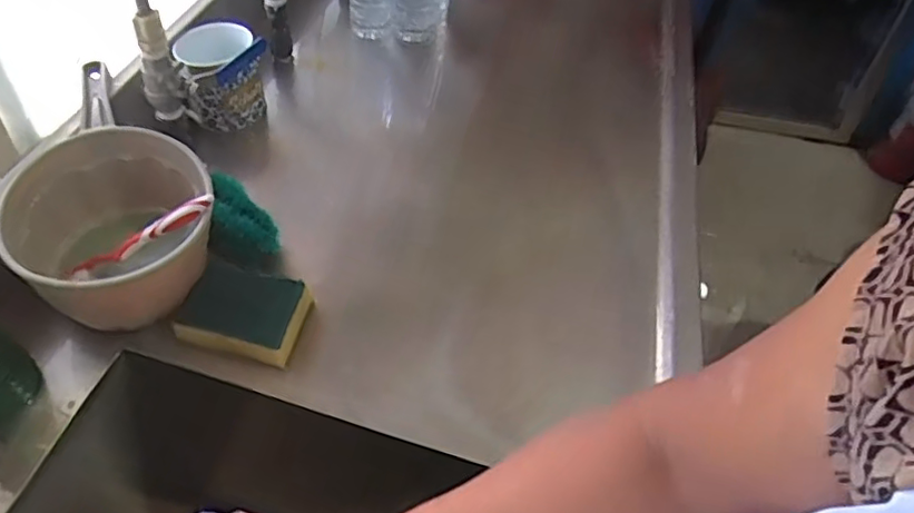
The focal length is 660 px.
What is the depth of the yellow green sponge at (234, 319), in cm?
57.3
